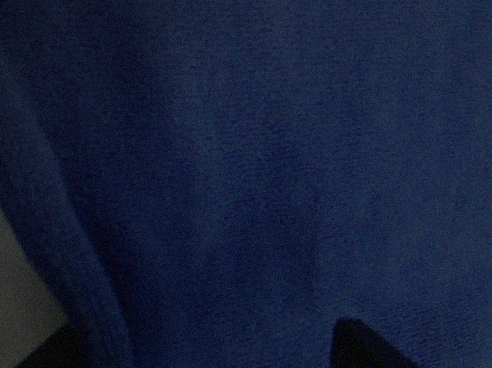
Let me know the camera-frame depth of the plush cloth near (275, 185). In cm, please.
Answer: 13.7
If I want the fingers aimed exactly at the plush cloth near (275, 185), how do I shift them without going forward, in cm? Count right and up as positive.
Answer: +1.8, +3.4
